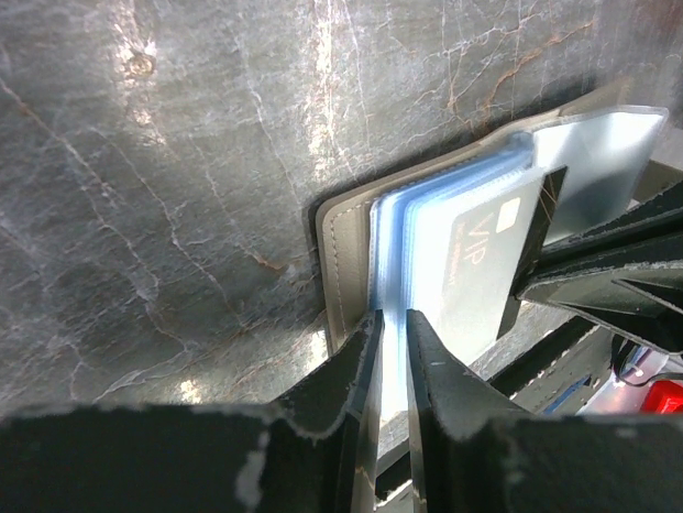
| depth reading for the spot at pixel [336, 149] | 0.117 meters |
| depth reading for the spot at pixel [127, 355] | 0.106 meters |
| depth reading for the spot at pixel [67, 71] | 0.079 meters |
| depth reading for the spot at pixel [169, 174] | 0.095 meters |
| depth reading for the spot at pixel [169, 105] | 0.090 meters |
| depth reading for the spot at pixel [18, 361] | 0.093 meters |
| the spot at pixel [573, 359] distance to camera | 0.345 meters |
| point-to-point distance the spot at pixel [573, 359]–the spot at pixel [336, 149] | 0.308 meters |
